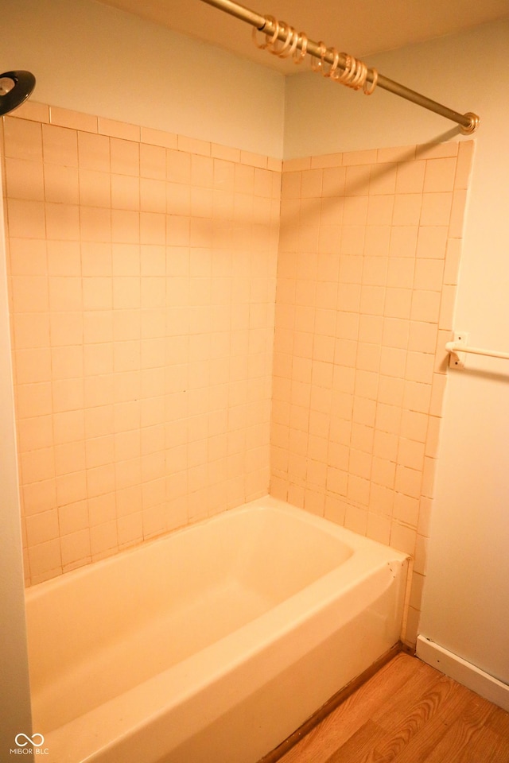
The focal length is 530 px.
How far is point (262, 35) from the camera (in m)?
1.134
